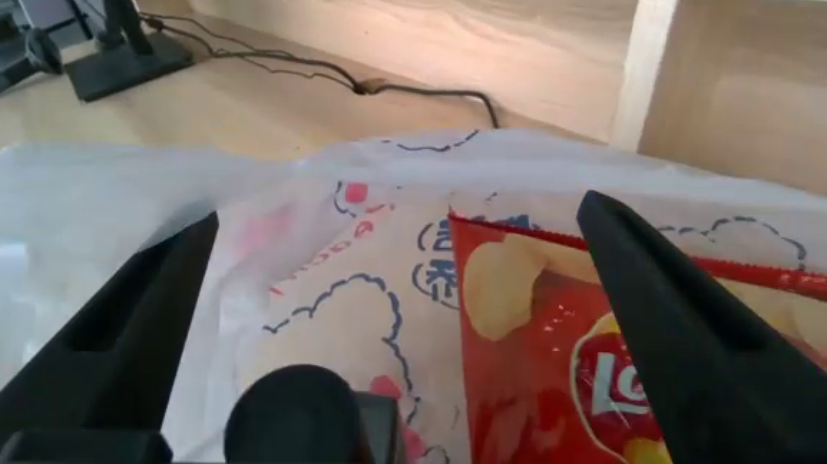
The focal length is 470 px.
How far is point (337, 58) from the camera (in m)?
0.636
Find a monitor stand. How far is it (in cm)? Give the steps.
Location: (112, 70)
Endpoints: (73, 84), (183, 46)
Size in pixels = √((183 - 73)² + (84 - 46)²) = 116 px
Real size ≈ 17.0 cm
Distance from the camera = focal length × real size / size in pixels = 470 × 17.0 / 116 = 68.9 cm
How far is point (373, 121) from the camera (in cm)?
50.0
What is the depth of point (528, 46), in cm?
39.9
